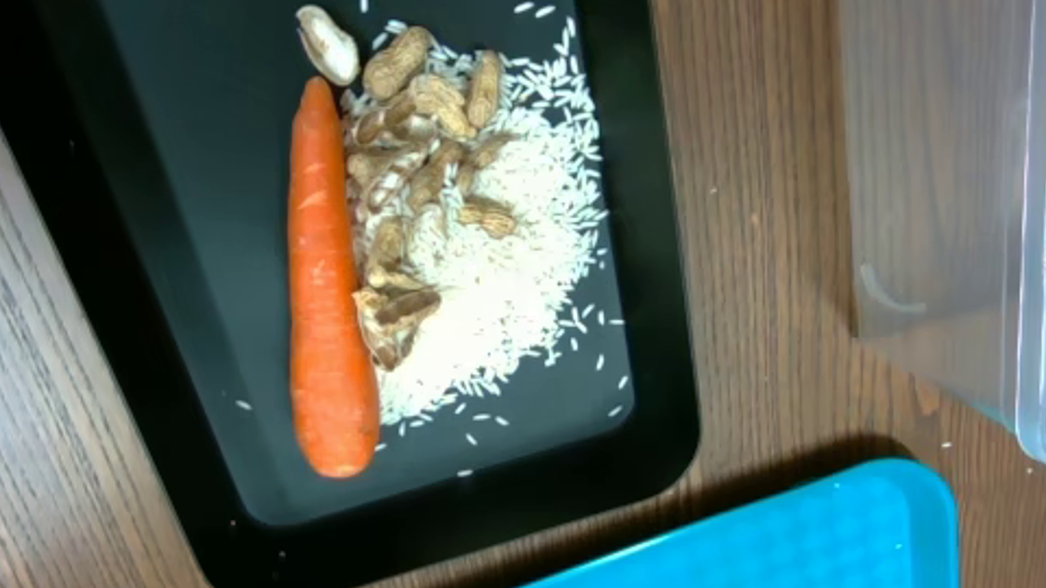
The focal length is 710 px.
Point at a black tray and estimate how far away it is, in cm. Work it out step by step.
Pixel: (142, 79)
Opposite edges: (83, 301), (674, 229)
Size in the image = √((674 − 83)² + (301 − 229)²) = 595 px
True size ≈ 19.4 cm
Depth = focal length × true size / size in the image = 710 × 19.4 / 595 = 23.1 cm
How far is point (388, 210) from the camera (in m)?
0.236
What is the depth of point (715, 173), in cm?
27.5
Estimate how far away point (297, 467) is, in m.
0.280
